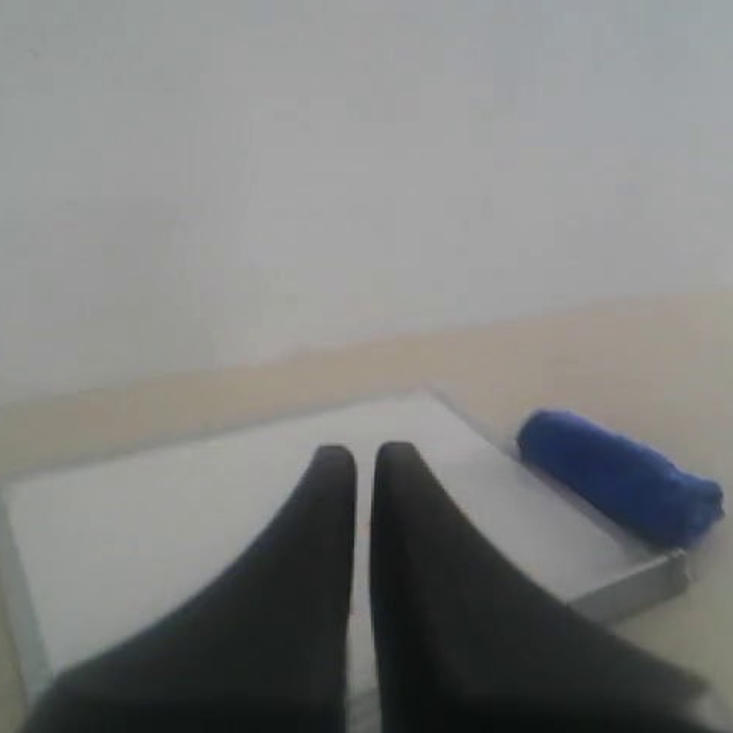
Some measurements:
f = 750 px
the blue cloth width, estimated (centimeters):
6.2
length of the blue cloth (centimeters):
16.6
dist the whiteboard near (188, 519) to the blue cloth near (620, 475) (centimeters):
32.4
